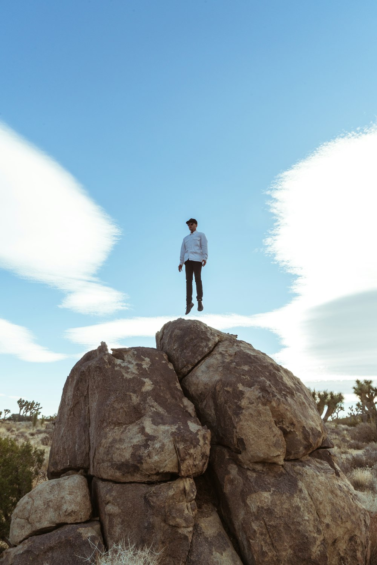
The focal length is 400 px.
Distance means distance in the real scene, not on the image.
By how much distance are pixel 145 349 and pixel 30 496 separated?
3.50 metres

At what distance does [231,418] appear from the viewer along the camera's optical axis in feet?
24.2

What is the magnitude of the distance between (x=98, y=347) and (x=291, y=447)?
4577 millimetres

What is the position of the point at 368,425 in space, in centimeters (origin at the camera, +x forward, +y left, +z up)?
(2847, -1282, -1018)

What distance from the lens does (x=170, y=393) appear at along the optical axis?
805cm

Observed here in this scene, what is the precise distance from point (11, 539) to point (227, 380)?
4.70 metres

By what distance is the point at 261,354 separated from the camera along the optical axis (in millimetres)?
9016

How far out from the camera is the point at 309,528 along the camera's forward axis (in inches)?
265

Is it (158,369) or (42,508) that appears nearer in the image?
(42,508)

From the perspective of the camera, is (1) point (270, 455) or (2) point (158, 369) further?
(2) point (158, 369)

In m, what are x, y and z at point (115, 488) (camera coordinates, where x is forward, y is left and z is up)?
(6.76, 1.22, -3.48)

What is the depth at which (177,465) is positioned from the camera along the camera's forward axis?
6777 millimetres

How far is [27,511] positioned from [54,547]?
36.2 inches

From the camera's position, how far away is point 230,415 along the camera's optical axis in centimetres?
741

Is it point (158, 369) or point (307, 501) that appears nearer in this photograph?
point (307, 501)

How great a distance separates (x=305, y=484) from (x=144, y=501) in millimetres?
2870

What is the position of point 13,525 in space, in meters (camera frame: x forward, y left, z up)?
(7.10, 3.10, -4.30)

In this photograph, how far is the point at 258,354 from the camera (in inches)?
346

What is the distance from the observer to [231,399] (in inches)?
295

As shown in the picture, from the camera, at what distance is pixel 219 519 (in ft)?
23.4

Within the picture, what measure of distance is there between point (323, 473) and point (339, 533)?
95 cm
